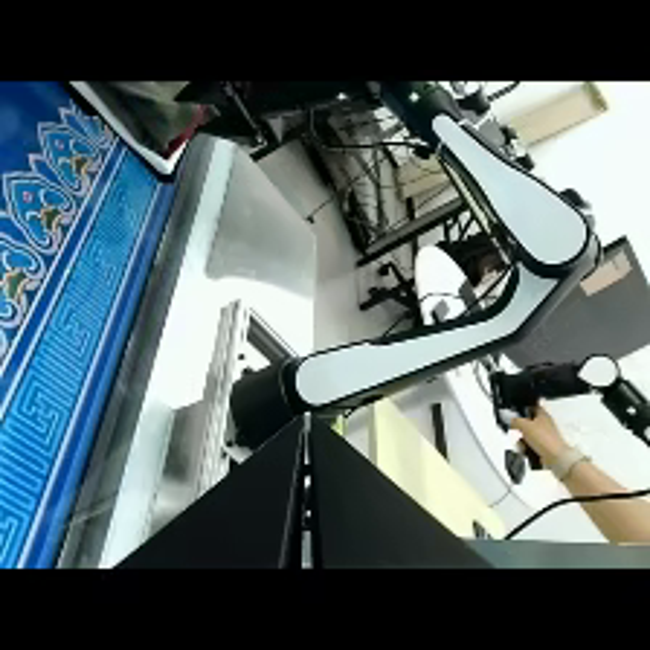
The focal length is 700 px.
Can you tell me which is farther away, the spot at pixel (76,474) or the spot at pixel (396,387)? Answer in JSON. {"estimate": "spot at pixel (396,387)"}
distance from camera to the spot at pixel (143,320)? (in inches) Answer in JSON. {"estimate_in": 30}
How far off is the spot at pixel (123,512) from whoever took this picture? (in inches) Answer in JSON. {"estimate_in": 24}
How far is it from the spot at pixel (410,468) over to the spot at pixel (294,332)? (in inches) Answer in JSON. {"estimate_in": 12}
What's the depth to the spot at pixel (85,126)? (in inches) Answer in JSON. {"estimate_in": 32}
camera to the spot at pixel (294,332) distance pls
(in inches) Answer in JSON. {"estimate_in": 41}
please estimate depth for the spot at pixel (410,468)
(in inches) Answer in JSON. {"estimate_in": 44}
how far away is the spot at pixel (85,126) from the spot at pixel (396,387)
(in inches) Answer in JSON. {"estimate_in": 18}
